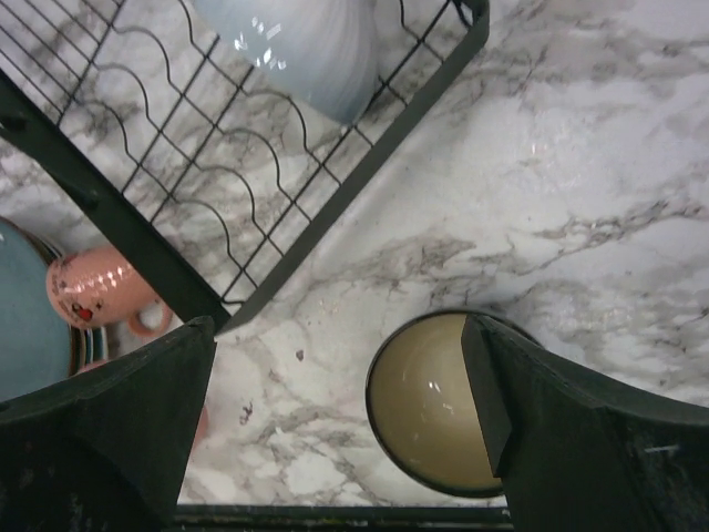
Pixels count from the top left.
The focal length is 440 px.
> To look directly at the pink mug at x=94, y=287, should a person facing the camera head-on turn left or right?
Right
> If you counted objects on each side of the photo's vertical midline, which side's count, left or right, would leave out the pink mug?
Right
